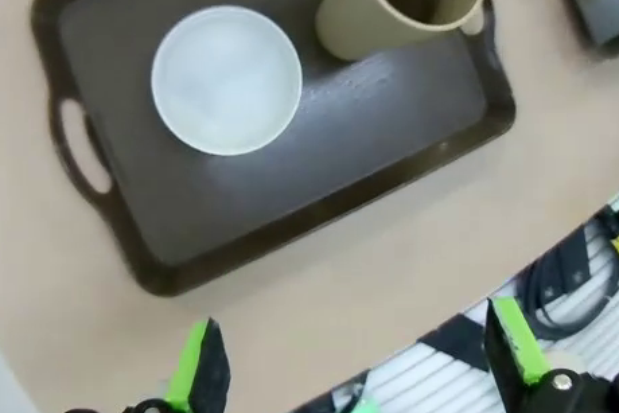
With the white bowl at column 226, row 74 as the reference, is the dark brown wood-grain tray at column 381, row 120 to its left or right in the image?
right
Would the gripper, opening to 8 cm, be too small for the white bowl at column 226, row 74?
yes
